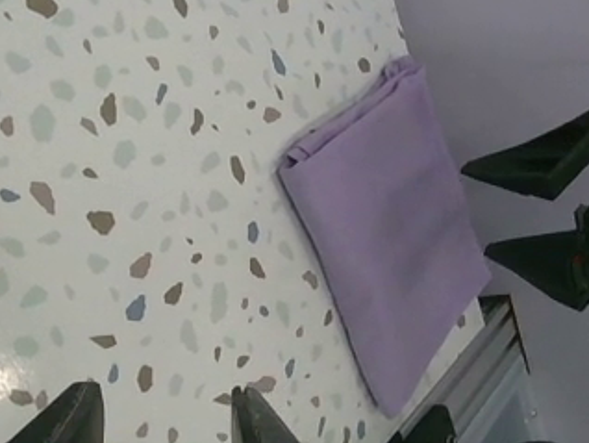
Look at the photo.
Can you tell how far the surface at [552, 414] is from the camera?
85.7cm
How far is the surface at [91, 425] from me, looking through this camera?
12.2cm
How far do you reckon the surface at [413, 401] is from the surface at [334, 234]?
19.8cm
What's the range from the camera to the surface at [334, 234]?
56.7cm
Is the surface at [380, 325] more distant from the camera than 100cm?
Nope
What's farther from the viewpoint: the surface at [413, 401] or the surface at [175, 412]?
The surface at [413, 401]
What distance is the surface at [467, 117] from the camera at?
77.1cm
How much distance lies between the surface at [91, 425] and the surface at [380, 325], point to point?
48.6cm
